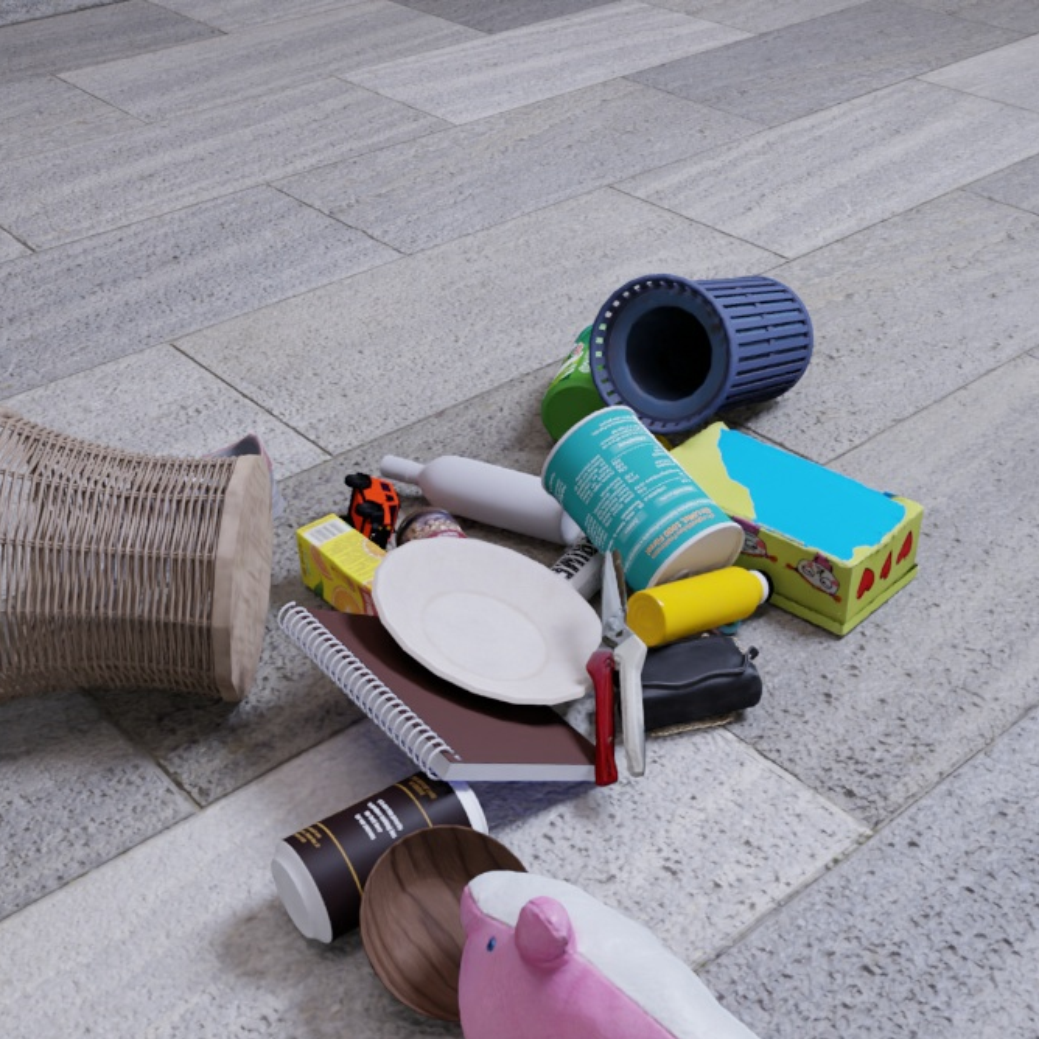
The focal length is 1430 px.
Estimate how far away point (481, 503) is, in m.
1.26
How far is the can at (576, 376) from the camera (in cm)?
141.3
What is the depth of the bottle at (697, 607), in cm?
112.5
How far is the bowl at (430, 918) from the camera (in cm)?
88.2
